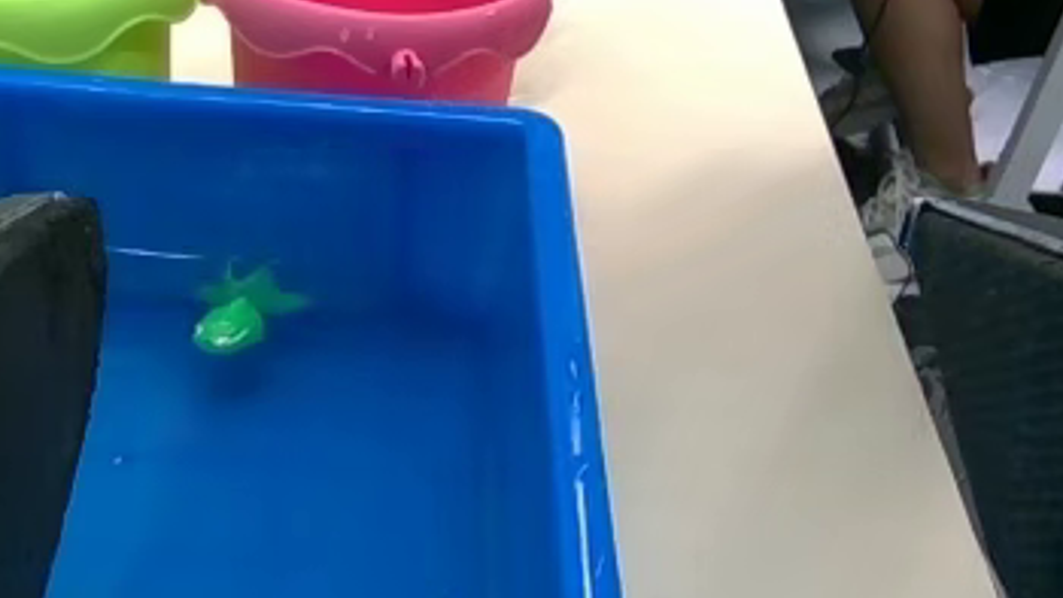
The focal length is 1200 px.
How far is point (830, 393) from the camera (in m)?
0.377
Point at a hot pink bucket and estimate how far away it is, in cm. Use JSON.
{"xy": [441, 22], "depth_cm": 35.4}
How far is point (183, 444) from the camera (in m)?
0.315
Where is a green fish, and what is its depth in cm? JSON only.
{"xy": [247, 302], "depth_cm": 35.2}
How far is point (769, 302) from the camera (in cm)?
41.5
